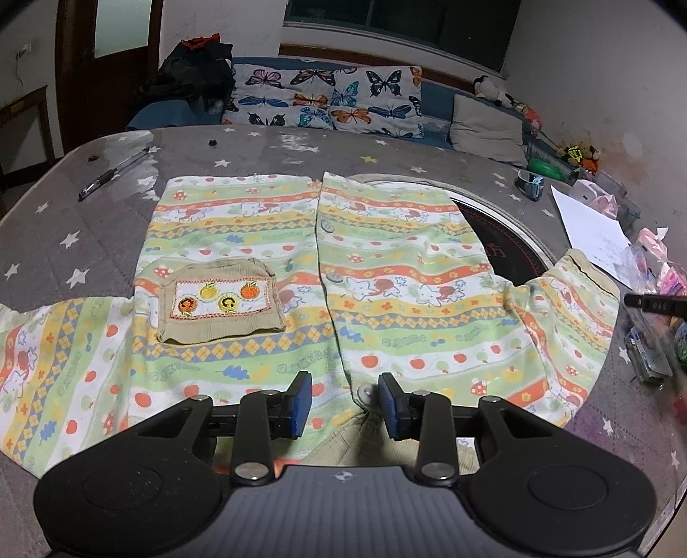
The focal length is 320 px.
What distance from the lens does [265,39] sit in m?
1.38

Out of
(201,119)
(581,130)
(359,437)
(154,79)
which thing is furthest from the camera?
(581,130)

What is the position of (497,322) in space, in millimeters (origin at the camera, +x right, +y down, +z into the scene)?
(119, 15, 233)

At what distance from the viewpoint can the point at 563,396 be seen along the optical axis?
0.19 metres

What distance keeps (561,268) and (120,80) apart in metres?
2.51

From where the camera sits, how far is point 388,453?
0.15 m

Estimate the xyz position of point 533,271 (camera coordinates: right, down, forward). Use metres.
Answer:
(0.214, -0.035, 0.321)

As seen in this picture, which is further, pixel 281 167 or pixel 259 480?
pixel 281 167

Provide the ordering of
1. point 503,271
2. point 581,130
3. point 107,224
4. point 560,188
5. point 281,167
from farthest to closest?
point 581,130
point 560,188
point 281,167
point 503,271
point 107,224

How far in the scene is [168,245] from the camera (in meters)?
0.22

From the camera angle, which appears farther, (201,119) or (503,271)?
(201,119)

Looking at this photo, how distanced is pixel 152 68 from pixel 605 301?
7.577 ft

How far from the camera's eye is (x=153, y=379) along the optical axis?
146 millimetres

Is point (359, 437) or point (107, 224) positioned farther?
point (107, 224)

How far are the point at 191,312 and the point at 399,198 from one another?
0.27 metres

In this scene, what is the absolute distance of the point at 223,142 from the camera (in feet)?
1.33

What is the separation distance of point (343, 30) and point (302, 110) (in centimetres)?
106.7

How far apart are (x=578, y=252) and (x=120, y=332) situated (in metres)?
0.51

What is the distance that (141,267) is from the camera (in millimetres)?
205

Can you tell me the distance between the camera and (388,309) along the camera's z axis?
220 mm

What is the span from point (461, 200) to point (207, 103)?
1532 mm

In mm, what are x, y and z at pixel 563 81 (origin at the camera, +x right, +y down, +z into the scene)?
(1648, -1684, 1557)

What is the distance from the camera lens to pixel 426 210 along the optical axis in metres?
0.35
